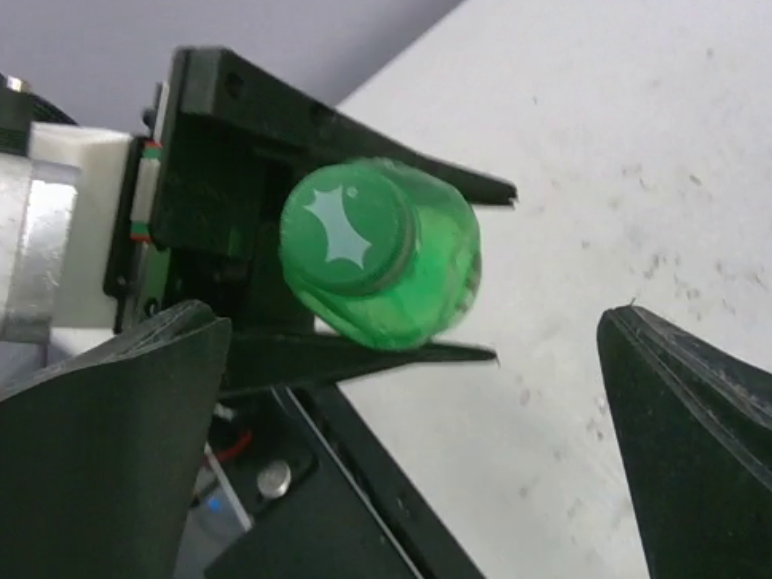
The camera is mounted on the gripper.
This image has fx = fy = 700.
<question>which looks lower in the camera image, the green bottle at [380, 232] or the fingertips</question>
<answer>the fingertips</answer>
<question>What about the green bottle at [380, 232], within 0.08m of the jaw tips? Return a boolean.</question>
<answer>true</answer>
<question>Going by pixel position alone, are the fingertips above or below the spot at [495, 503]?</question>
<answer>above</answer>
